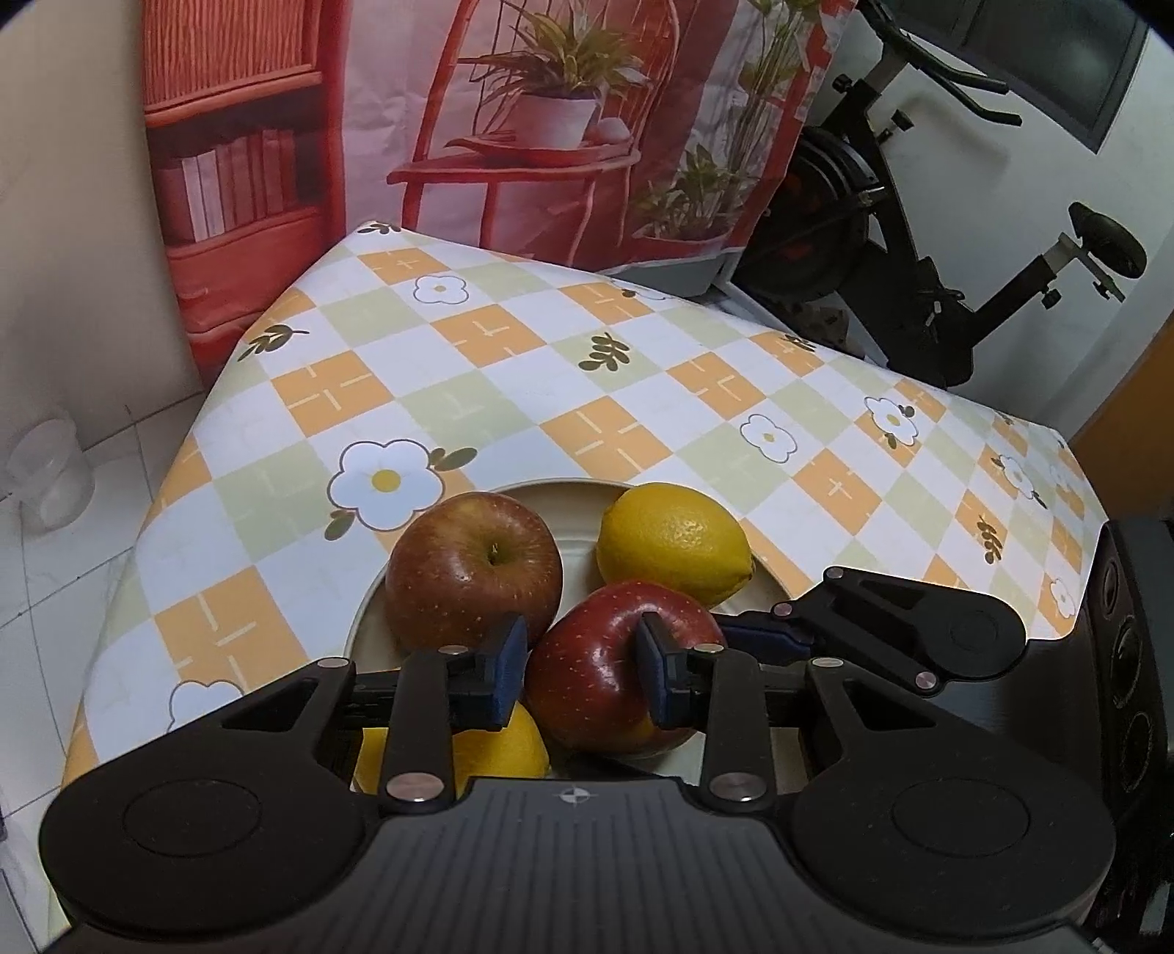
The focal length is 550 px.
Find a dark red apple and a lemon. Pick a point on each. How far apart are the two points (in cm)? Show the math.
Dark red apple: at (585, 697), depth ≈ 13.3 cm
Lemon: at (666, 534), depth ≈ 18.6 cm
Difference across the image ≈ 4.7 cm
Depth difference = 18.6 - 13.3 = 5.3 cm
Straight-line distance = √(difference across the image² + depth difference²) = √(4.7² + 5.3²) = 7.1 cm
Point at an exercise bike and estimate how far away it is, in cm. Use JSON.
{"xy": [808, 249], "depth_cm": 113.6}
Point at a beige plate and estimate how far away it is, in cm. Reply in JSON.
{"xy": [572, 508], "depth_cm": 22.7}
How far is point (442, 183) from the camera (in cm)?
56.2
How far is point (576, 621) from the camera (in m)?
0.15
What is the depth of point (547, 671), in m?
0.14
